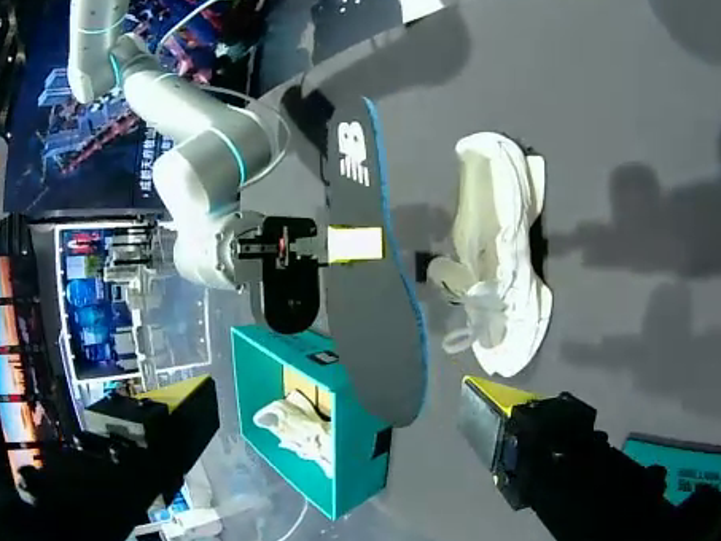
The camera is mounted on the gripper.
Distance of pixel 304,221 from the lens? Around 0.33 metres
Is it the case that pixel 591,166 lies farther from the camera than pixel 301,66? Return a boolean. False
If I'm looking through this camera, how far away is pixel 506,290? Around 0.33 metres
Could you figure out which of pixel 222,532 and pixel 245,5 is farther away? Pixel 222,532
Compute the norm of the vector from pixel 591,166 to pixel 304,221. Around 0.34 metres
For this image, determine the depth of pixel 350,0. Around 1.60 metres
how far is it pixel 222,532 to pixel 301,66 Around 6.44 metres
